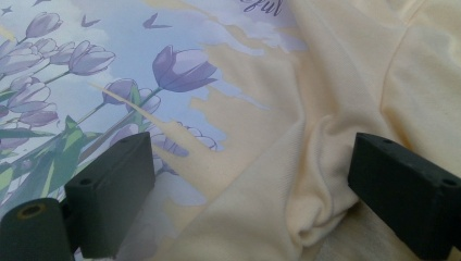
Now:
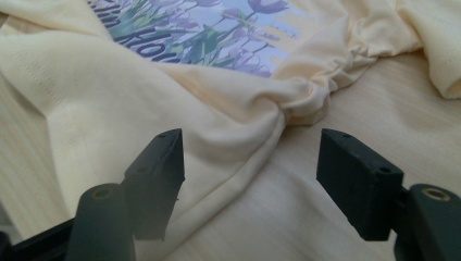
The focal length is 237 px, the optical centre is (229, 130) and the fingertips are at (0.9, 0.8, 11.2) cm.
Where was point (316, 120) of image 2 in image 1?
out of view
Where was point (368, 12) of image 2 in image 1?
[337, 108]
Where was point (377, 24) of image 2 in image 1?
[351, 131]
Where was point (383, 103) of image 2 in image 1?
out of view
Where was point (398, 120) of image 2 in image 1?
out of view
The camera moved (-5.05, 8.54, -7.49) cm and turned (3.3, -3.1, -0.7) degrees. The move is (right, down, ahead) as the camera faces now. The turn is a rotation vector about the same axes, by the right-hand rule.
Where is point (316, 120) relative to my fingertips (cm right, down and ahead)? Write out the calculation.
Same point in image 1: out of view, so can't triangulate
Estimated depth ≈ 14.0 cm
Right of the camera = (x - centre x) * depth / focal length = (316 - 229) * 14.0 / 237 = 5.1 cm
Down from the camera = (y - centre y) * depth / focal length = (120 - 130) * 14.0 / 237 = -0.6 cm
Offset = (right, down, depth) - fingertips = (5.1, -0.6, 14.0) - (0.9, 0.8, 11.2) = (4.2, -1.4, 2.8) cm
Between the fingers? no
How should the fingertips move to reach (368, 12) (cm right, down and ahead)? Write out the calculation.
Same point in image 1: (337, 108)
Lens distortion: small
Without the rotation = (337, 108) rotated by (-3.3, 3.1, 0.7) degrees = (353, 123)
Shift in y = 123 - 12 = 111 px
Pixels from centre = 123 - 130 = -7 px
Depth = (focal length * move down - pixels from centre * move ahead) / shift = (237 * 8.54 - (-7) * (-7.49)) / 111 = (2023.98 - 52.43) / 111 = 1971.55 / 111 = 17.8 cm
Right of the camera ≈ 10.6 cm
Down from the camera ≈ -9.1 cm
Offset = (right, down, depth) - fingertips = (10.6, -9.1, 17.8) - (0.9, 0.8, 11.2) = (9.7, -9.9, 6.6) cm
Between the fingers? no
